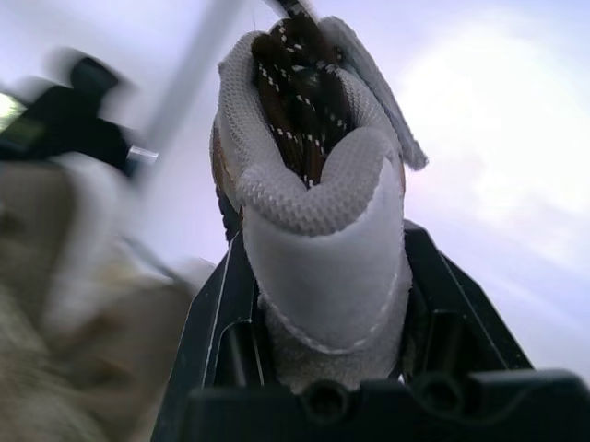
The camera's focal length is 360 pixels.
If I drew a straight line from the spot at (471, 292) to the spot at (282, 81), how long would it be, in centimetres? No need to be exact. 6 cm
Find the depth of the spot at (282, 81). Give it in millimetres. 85 mm
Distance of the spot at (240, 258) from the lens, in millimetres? 77 mm
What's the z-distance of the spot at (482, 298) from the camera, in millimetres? 66 mm
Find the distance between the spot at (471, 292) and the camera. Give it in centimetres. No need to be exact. 7 cm
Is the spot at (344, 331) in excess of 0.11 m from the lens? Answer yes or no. no
